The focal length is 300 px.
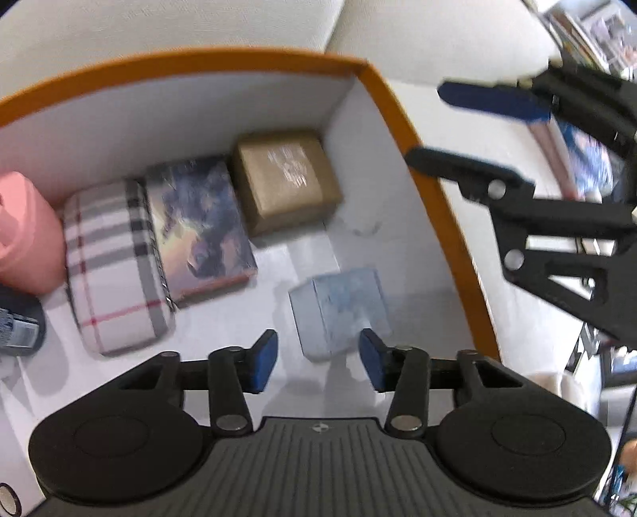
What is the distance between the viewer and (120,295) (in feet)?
0.441

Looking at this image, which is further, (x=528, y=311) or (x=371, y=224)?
(x=528, y=311)

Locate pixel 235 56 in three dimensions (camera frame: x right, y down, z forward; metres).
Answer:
(-0.036, -0.093, 0.098)

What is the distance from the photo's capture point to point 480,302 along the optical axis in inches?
4.97

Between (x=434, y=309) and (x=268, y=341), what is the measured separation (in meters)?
0.090

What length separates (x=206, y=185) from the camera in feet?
0.541

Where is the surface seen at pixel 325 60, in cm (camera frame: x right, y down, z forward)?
(0.3, -10.4, 11.8)

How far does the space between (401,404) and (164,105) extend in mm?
153

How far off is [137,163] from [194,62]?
0.076 m

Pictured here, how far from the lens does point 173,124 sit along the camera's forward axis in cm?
12.5

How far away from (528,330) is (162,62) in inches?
16.82

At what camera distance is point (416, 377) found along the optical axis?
0.080 m

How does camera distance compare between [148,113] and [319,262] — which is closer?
[148,113]

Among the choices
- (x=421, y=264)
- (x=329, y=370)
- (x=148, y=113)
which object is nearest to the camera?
(x=148, y=113)

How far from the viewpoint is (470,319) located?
133 mm

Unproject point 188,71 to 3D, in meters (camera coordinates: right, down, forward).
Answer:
(-0.057, -0.086, 0.096)

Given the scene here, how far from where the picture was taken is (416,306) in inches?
6.35

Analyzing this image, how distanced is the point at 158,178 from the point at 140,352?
0.105m

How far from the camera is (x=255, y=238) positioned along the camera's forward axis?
0.192 m

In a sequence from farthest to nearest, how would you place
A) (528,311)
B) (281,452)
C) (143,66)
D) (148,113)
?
1. (528,311)
2. (148,113)
3. (143,66)
4. (281,452)

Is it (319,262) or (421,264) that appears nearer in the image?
(421,264)

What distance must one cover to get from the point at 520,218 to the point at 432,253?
0.053m

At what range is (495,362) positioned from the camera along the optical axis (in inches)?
3.39
